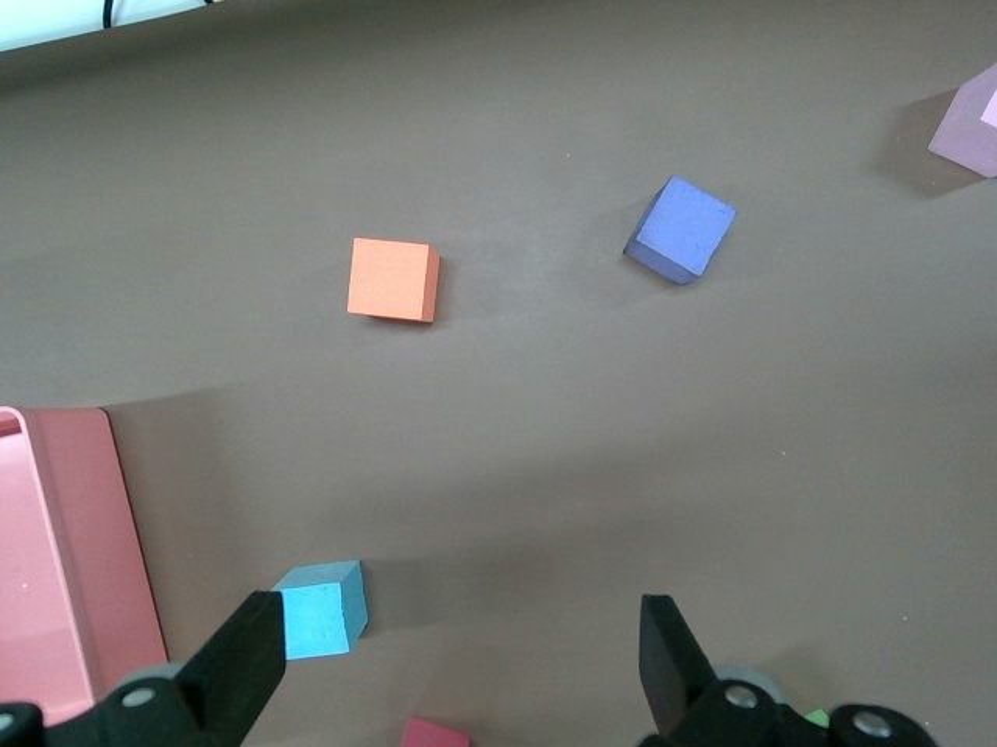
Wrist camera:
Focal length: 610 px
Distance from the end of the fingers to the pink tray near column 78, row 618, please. about 0.449 m
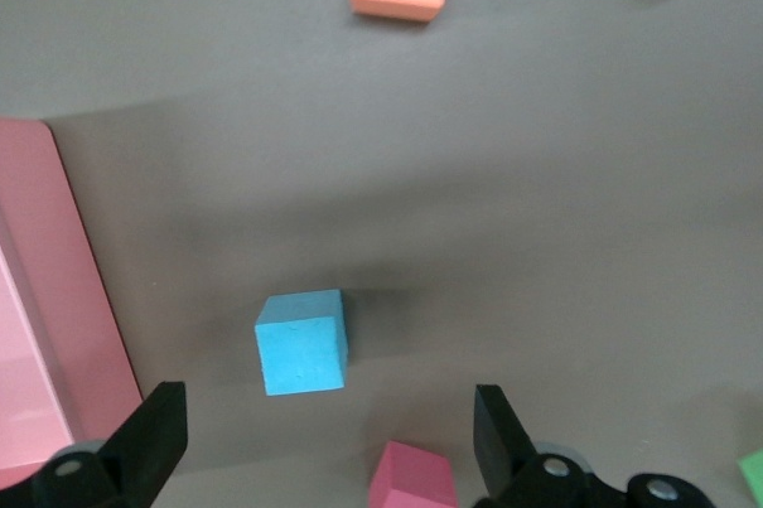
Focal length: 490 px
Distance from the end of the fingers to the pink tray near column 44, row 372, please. about 0.260 m
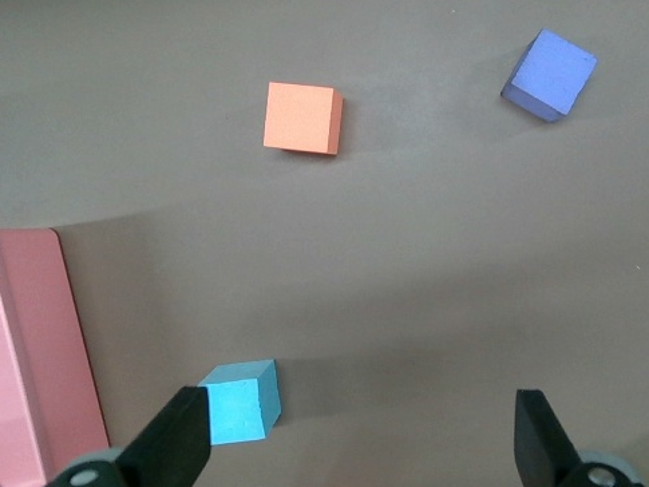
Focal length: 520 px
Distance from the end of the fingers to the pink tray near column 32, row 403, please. about 0.449 m
